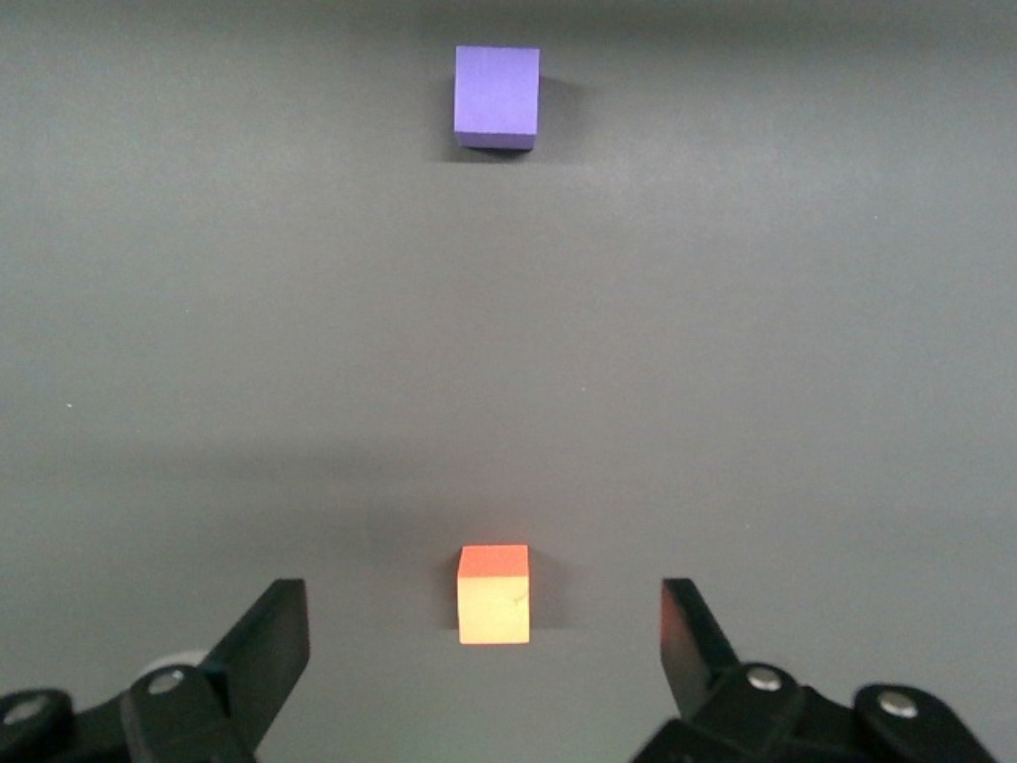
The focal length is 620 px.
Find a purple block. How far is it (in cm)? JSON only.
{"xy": [496, 78], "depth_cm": 44.3}
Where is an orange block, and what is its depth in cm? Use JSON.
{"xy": [493, 571], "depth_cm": 52.9}
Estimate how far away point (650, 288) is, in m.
0.533
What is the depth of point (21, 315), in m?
0.537
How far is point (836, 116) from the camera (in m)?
0.509
